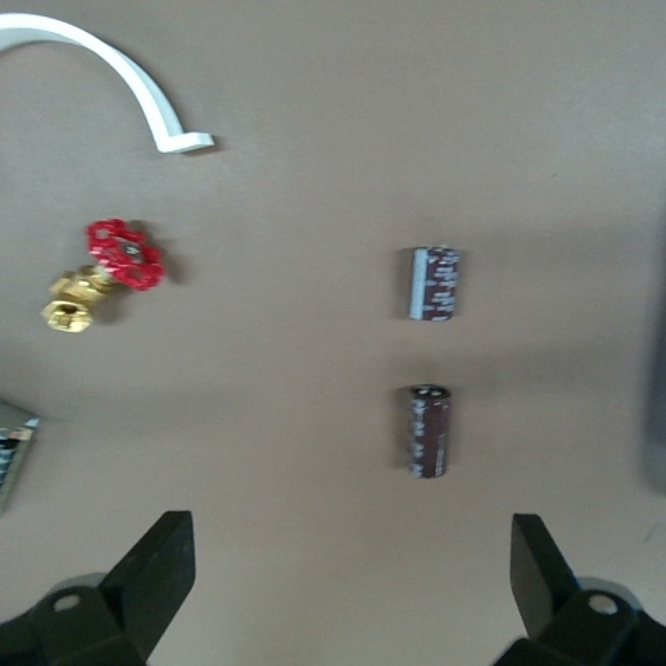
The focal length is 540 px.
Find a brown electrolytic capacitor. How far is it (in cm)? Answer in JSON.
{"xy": [429, 401], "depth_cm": 37.2}
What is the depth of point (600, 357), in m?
0.398
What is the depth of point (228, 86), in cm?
34.0
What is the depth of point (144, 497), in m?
0.410
